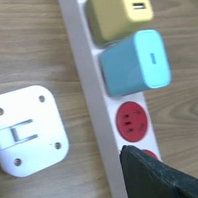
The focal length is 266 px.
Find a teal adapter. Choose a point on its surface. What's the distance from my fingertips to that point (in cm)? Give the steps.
Where the fingertips would meet: at (49, 150), depth: about 14.9 cm
Teal adapter: at (136, 62), depth: about 18.8 cm
Forward = object depth - fingertip depth = 18.8 - 14.9 = 3.9 cm
Right of the fingertips: about 6.1 cm
Down from the fingertips: about -5.8 cm
Straight-line distance = sqrt(forward^2 + right^2 + down^2) = sqrt(3.9^2 + 6.1^2 + (-5.8)^2) = 9.3 cm
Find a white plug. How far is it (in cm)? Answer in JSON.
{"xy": [25, 130], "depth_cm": 20.3}
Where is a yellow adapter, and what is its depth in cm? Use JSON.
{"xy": [120, 4], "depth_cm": 18.8}
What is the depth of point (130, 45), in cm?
18.9
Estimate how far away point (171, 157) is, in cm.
29.3
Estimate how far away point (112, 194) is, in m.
0.25
